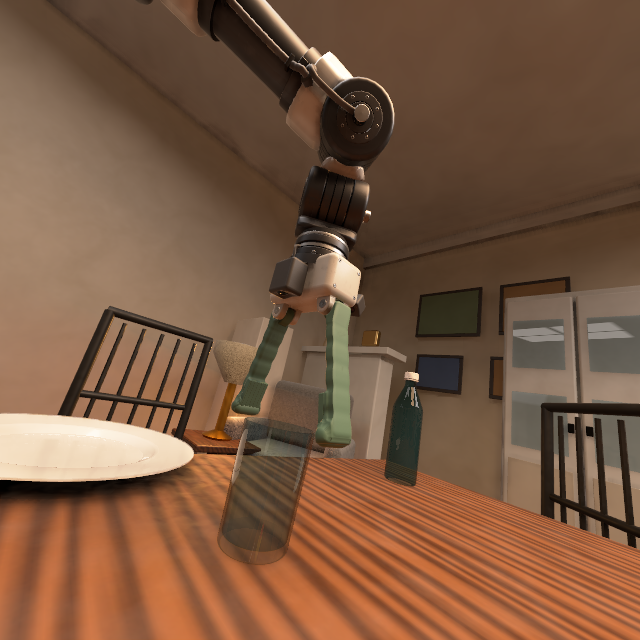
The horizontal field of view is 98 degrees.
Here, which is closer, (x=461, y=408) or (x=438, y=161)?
(x=438, y=161)

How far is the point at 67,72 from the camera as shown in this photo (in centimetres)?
206.9

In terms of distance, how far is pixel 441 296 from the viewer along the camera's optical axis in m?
3.328

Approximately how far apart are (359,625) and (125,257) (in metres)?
2.719

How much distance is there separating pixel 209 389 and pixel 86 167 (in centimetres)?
204.6

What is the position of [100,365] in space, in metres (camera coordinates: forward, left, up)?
(2.101, 1.669, -0.346)

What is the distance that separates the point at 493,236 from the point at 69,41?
4167 mm

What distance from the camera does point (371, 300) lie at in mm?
4186

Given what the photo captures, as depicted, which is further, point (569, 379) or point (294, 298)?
point (569, 379)

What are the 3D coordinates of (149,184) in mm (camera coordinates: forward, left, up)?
(2405, 1484, 1179)

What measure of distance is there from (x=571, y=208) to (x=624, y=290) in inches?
38.77

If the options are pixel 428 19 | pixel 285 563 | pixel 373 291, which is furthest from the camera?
pixel 373 291

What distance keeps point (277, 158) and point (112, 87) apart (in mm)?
1430

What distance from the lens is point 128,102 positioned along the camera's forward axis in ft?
7.651

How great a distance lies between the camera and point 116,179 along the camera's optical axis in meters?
2.241

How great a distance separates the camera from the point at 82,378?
97.6cm

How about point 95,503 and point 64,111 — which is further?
point 64,111

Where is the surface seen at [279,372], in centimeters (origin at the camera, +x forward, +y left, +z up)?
(256.7, 37.6, -48.8)

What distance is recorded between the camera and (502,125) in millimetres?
2173

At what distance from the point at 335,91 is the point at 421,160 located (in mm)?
2823

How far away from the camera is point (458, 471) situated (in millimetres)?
2657

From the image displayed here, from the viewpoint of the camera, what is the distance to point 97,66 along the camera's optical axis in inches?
86.56

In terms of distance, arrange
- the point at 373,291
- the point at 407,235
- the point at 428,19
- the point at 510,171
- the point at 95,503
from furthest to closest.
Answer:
the point at 373,291 > the point at 407,235 > the point at 510,171 > the point at 428,19 > the point at 95,503
